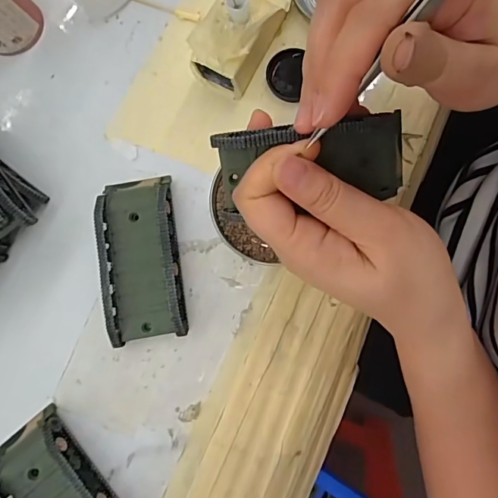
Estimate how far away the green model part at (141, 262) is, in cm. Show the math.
Endpoints: (129, 182), (148, 337)
Physical size ≈ 9.6 cm
Size in pixels = √((148 - 129)² + (337 - 182)²) = 156 px
Focal length ≈ 430 px
Distance from the camera = focal length · physical size / size in pixels = 430 · 9.6 / 156 = 26.5 cm
